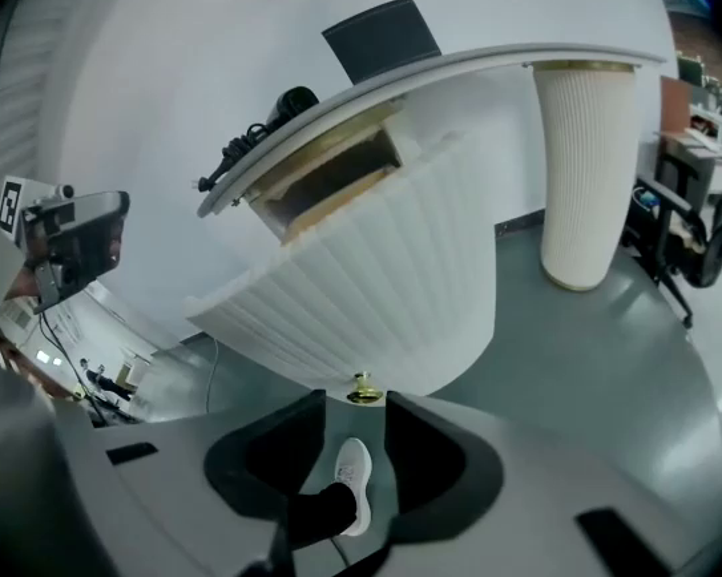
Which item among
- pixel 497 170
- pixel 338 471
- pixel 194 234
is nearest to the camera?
pixel 338 471

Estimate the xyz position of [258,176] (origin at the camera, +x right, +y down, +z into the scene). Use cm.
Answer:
(-12.6, -14.1, 21.6)

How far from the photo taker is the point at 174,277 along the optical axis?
1158mm

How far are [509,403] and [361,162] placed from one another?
772 mm

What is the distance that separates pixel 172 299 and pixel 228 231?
112.7cm

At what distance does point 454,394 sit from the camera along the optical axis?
1.983 ft

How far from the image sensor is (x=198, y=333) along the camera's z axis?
173.7 centimetres

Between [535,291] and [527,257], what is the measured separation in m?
0.18

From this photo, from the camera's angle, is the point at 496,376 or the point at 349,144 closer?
the point at 349,144

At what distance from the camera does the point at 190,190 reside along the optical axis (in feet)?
2.43

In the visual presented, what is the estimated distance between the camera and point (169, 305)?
1.42 m

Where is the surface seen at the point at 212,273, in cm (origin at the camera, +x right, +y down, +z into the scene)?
(-97.1, -10.9, 112.5)

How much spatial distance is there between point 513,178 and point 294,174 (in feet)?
2.84

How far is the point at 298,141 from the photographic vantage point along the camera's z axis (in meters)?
0.19

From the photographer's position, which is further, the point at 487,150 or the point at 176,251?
the point at 176,251

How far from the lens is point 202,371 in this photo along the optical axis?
142.2 centimetres

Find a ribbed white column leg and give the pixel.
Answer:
(585, 173)

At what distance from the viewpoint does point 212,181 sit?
10.79 inches
